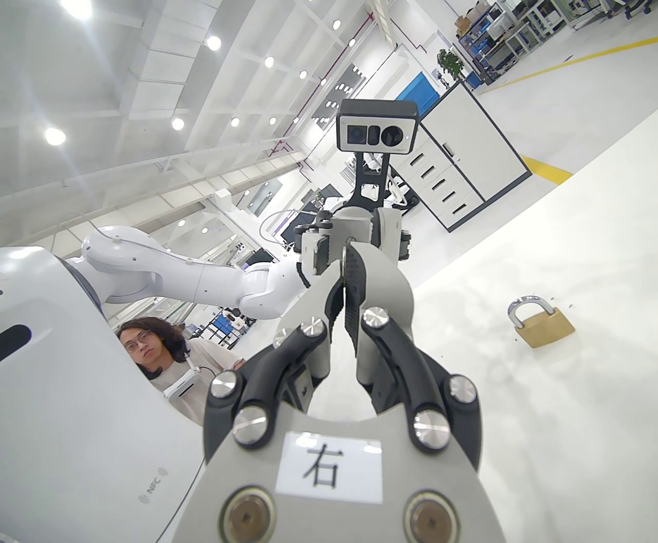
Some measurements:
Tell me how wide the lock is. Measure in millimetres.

About 41 mm.

